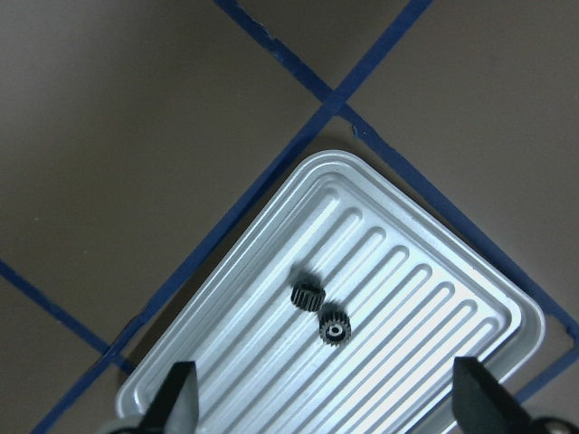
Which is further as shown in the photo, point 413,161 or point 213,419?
point 213,419

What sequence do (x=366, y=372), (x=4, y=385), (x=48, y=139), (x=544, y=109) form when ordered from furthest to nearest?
(x=4, y=385), (x=366, y=372), (x=48, y=139), (x=544, y=109)

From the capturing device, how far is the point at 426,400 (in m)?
0.30

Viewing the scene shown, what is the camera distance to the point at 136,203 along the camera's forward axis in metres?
0.28

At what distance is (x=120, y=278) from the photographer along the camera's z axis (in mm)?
296

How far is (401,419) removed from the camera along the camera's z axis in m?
0.31

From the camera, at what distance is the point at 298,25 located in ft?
0.81

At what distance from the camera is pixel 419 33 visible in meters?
0.24

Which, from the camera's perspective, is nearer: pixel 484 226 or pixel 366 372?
pixel 484 226

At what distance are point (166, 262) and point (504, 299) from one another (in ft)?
0.75

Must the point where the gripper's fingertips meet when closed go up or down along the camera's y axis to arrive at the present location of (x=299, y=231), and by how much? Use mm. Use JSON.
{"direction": "up", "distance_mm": 48}

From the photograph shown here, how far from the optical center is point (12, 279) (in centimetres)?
30.2

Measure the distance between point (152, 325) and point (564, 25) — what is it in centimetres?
32.4

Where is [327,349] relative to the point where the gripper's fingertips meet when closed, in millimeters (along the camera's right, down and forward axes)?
(14, 36, 136)

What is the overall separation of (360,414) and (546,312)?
0.15 metres

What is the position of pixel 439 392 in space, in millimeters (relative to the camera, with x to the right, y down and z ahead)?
(105, 125, 299)

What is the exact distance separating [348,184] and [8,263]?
24.6 cm

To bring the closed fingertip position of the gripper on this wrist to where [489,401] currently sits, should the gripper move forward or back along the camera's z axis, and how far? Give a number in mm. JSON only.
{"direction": "back", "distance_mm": 43}

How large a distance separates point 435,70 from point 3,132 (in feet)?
0.91

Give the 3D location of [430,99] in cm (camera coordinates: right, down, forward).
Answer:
(8.3, -7.1, 25.2)

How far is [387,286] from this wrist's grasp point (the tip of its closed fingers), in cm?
13.2

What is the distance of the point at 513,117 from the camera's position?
252mm

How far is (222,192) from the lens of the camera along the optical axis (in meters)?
0.28

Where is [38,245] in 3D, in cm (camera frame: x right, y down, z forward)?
(-17.7, 2.0, 29.4)

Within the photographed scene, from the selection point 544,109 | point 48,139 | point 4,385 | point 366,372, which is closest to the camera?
point 544,109

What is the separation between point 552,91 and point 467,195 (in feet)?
0.25

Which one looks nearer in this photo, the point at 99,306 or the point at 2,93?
the point at 2,93
